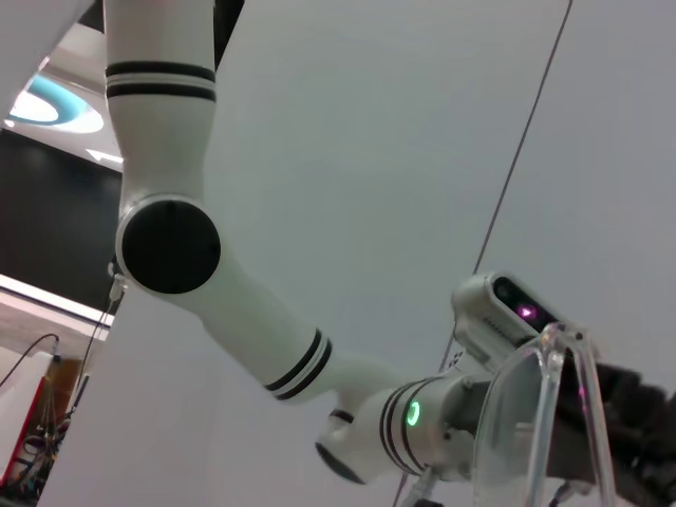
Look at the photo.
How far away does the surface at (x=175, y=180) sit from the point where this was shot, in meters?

0.39 meters

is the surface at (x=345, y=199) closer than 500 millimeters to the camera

no

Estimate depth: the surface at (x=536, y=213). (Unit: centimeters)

79 centimeters

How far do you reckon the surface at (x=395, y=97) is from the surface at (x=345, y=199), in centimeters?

14 centimeters

